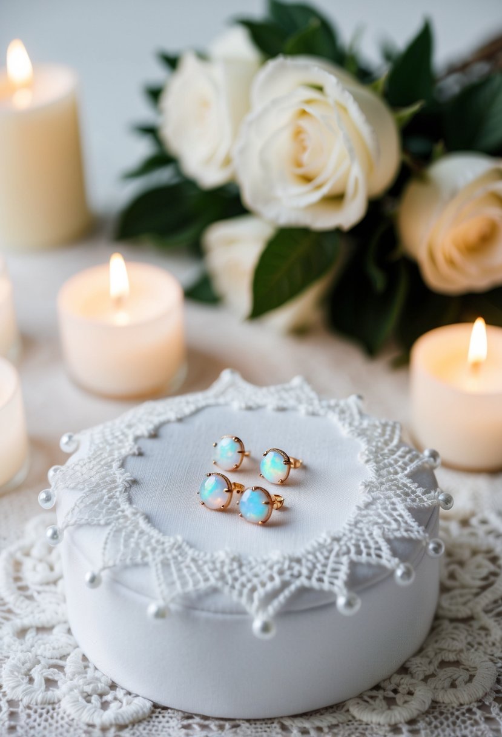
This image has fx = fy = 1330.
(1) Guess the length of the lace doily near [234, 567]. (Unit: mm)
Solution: 94 mm
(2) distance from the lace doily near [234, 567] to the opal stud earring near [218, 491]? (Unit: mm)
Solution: 21 mm
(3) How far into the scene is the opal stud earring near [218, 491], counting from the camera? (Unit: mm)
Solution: 311 mm
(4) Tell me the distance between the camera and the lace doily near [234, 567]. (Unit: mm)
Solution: 298 mm
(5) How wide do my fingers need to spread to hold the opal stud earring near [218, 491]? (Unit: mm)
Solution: 8 mm
